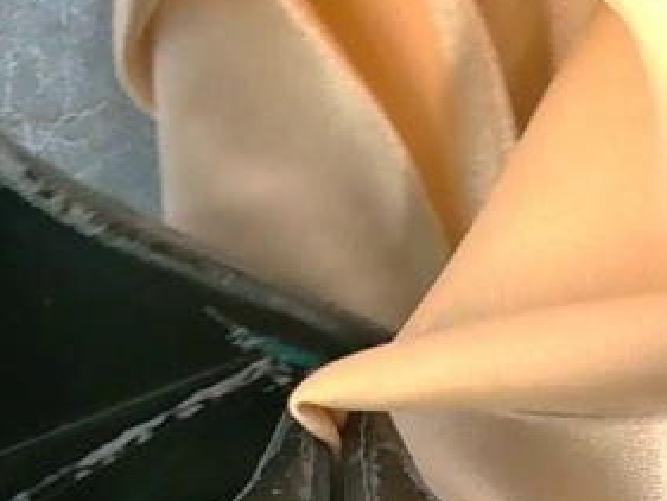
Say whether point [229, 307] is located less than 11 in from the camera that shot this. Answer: Yes
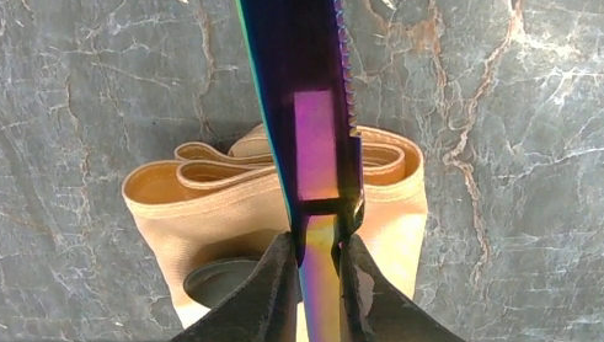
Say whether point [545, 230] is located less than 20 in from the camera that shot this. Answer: Yes
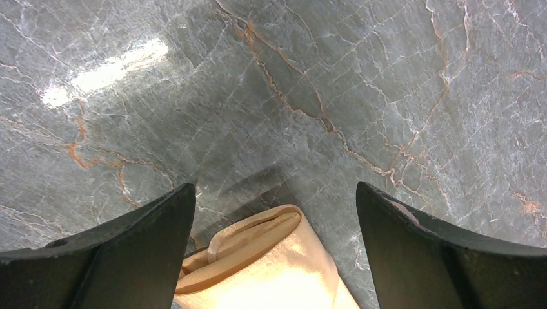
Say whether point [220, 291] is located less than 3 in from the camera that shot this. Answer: No
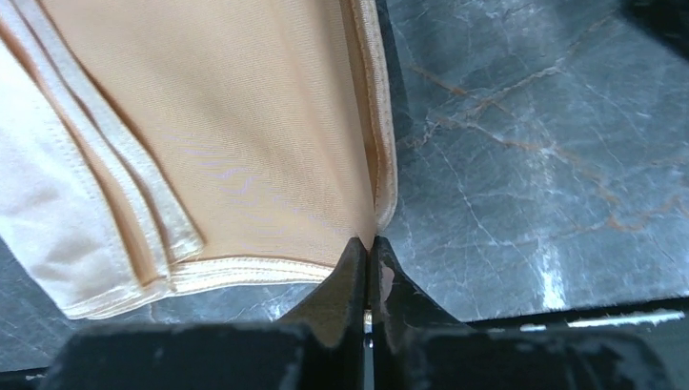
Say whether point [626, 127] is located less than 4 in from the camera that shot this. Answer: No
